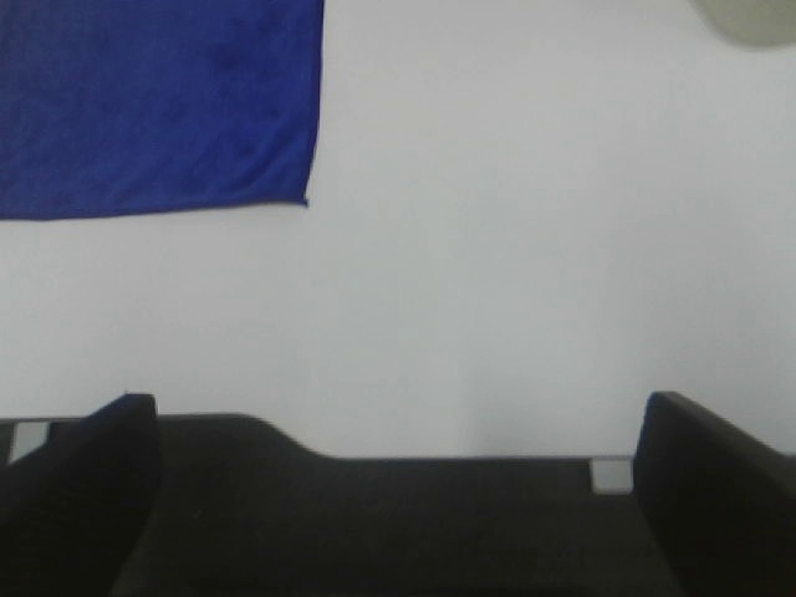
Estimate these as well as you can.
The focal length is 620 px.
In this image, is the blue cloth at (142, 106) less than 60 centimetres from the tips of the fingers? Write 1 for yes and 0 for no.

1

